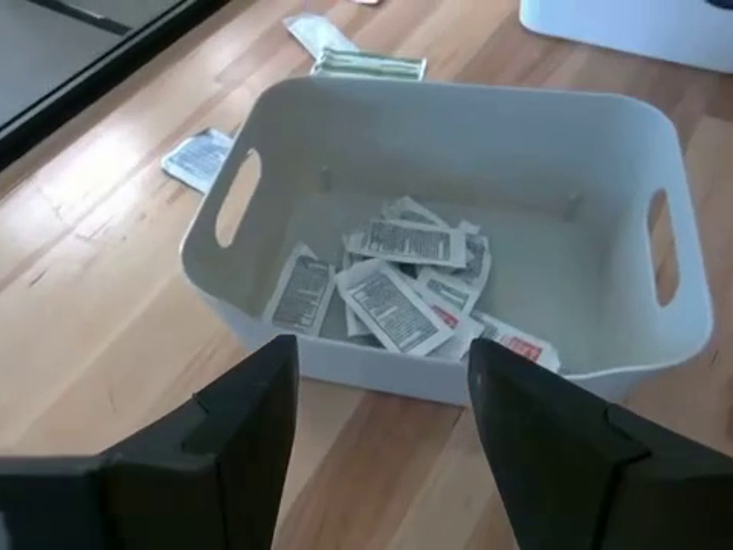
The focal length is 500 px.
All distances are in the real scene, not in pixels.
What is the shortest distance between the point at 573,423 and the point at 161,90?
0.417 meters

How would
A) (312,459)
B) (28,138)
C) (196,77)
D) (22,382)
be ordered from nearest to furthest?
(312,459)
(22,382)
(28,138)
(196,77)

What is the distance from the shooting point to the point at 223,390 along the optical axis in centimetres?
7.6

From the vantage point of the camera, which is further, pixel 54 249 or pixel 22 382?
pixel 54 249

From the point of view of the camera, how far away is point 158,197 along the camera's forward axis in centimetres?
32.8

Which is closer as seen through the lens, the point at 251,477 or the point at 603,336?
the point at 251,477

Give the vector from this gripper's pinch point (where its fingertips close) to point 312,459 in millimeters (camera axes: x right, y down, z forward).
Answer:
(-31, 65, 118)

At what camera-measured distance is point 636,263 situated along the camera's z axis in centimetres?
24.9

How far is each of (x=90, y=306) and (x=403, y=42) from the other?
0.316m

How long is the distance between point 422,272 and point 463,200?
0.061 meters

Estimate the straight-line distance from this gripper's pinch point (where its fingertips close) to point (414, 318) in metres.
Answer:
0.141

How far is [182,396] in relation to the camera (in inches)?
9.76

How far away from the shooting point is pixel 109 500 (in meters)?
0.034

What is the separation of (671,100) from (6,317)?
45.7cm

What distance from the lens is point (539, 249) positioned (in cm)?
27.3

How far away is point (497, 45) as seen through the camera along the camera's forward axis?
1.330 feet

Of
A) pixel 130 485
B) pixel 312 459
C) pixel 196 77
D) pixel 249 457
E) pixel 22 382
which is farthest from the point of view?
pixel 196 77

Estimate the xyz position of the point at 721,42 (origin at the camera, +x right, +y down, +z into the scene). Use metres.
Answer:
(0.244, -0.160, 0.349)

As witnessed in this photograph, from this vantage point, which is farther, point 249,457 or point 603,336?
point 603,336

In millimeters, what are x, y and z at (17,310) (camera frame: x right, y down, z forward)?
(-207, 21, 282)

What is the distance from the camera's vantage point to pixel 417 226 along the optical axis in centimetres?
28.9

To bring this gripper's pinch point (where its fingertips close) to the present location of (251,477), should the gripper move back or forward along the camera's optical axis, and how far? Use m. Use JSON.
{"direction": "back", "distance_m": 0.042}

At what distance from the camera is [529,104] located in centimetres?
25.8

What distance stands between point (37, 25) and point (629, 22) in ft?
9.105

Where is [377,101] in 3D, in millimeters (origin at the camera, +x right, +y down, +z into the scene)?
(6, -91, 261)

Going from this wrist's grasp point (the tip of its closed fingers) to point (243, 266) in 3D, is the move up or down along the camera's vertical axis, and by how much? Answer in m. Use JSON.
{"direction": "up", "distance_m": 0.025}

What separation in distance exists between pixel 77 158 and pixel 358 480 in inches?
12.06
